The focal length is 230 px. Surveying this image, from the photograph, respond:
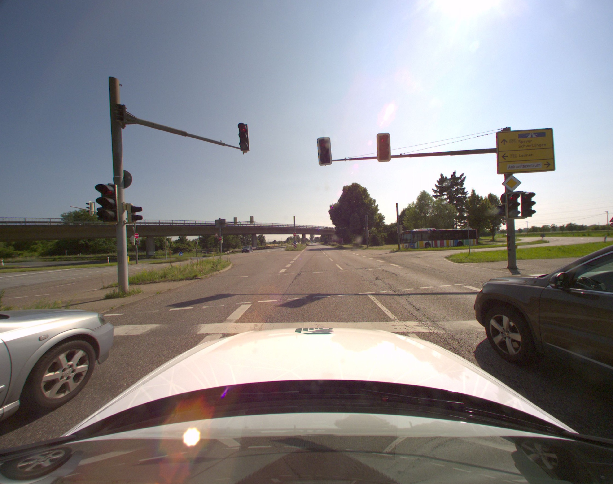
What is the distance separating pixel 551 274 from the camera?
2371mm

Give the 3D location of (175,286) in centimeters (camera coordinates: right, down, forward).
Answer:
(-500, 167, 846)

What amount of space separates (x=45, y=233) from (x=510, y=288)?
2310 inches

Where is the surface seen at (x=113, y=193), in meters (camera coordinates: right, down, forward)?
(-5.93, -1.41, 6.90)

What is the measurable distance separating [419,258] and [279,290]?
48.7 feet

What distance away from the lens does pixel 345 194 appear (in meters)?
52.3

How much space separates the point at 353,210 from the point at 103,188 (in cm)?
4816

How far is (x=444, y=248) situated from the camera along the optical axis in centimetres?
2983

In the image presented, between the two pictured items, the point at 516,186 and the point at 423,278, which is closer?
the point at 423,278

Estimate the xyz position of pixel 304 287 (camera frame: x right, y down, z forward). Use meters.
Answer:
(-0.22, 1.54, 7.72)

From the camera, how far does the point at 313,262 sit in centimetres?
1691

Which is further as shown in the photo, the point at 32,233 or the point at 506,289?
the point at 32,233

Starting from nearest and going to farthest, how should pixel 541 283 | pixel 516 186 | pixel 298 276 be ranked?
pixel 541 283
pixel 298 276
pixel 516 186

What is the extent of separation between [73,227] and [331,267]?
4789 cm

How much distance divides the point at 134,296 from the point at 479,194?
208ft

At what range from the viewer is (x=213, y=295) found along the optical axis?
6899mm

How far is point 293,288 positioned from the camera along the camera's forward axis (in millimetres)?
7732

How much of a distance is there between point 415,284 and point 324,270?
5.04 m

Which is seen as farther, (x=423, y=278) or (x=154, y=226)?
(x=154, y=226)

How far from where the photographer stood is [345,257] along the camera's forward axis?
2206 centimetres

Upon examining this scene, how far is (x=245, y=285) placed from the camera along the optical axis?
27.1 ft

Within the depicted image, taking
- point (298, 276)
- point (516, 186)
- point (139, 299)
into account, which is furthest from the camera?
point (516, 186)

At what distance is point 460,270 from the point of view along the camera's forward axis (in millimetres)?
10968
